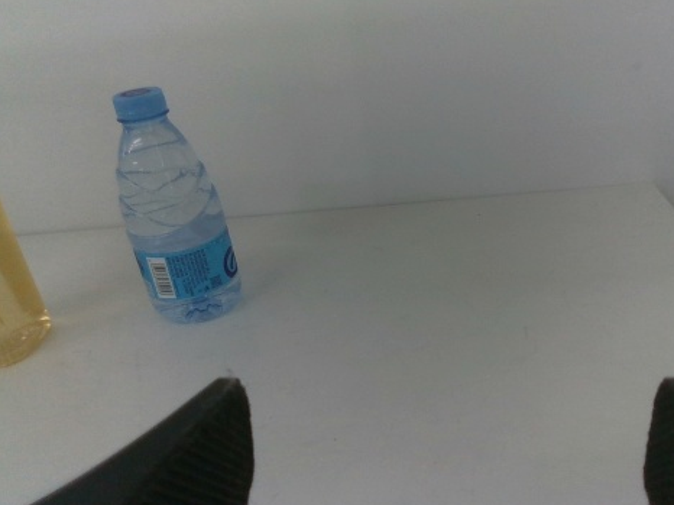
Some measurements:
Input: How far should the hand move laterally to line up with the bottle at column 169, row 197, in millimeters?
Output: left: 171
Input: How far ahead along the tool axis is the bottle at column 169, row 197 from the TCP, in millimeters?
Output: 323
